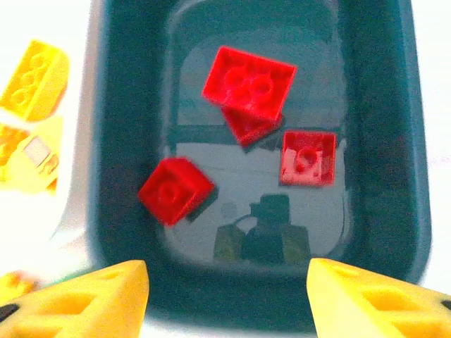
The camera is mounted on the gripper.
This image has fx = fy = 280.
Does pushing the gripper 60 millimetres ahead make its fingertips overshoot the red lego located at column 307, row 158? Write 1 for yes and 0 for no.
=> 0
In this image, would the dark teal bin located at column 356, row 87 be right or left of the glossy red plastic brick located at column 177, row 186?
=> right
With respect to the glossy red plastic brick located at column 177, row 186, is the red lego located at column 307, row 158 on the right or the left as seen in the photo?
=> right
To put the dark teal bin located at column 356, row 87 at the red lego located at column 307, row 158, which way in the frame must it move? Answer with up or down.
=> down
